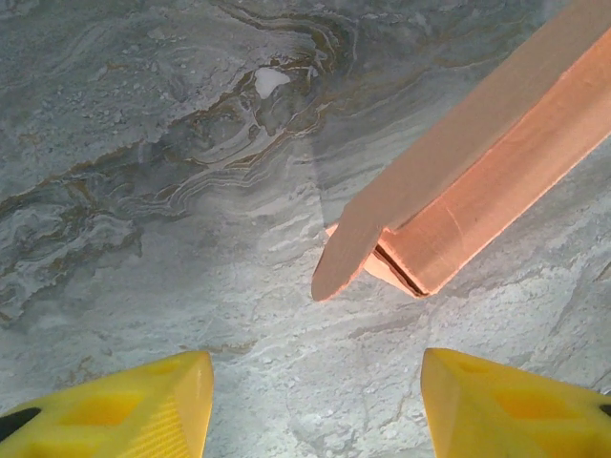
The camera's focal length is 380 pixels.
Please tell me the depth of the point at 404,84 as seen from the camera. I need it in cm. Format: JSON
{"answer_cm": 23.7}

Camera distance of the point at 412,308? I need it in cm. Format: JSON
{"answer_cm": 23.7}

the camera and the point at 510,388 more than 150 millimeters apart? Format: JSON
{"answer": false}

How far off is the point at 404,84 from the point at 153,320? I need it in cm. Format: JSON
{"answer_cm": 21.6}

